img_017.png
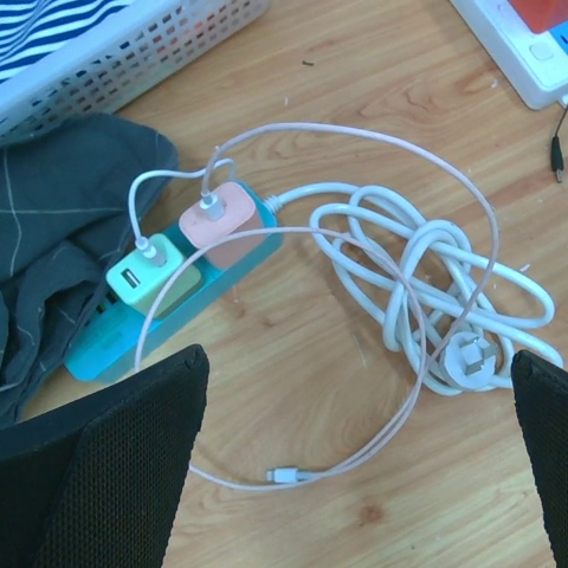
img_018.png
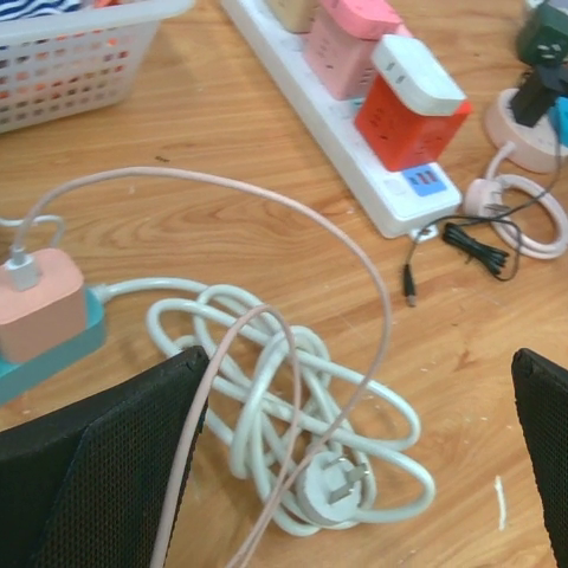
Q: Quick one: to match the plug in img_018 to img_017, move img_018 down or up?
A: up
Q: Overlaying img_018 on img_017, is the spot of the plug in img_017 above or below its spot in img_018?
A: above
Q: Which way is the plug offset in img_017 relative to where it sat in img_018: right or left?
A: right
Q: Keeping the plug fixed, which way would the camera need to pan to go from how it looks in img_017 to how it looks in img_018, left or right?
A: right
